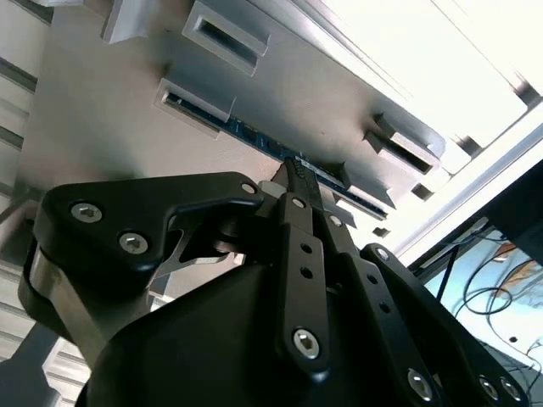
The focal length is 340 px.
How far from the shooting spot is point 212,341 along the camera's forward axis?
0.066 meters

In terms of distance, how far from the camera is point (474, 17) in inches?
6.54

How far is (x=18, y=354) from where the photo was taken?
107 mm

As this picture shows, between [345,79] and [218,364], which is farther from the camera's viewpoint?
[345,79]

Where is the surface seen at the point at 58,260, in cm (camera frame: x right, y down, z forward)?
(-4.8, 1.4, 7.6)

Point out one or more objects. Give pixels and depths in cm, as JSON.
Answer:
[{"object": "stick", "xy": [254, 136], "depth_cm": 18.1}]

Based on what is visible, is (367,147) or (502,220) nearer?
(367,147)

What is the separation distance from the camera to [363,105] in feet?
0.605

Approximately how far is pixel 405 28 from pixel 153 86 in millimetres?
133

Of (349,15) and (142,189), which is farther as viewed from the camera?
(349,15)

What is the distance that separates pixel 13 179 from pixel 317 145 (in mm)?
194

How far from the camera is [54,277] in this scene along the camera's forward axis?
0.256 feet

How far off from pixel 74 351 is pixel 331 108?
0.317 m

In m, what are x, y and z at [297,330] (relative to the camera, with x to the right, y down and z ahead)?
(0.006, 0.027, 0.070)

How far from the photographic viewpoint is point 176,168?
8.00 inches

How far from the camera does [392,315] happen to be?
0.085m

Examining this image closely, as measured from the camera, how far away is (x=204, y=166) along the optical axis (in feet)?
0.666

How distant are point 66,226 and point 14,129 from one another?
16.9cm
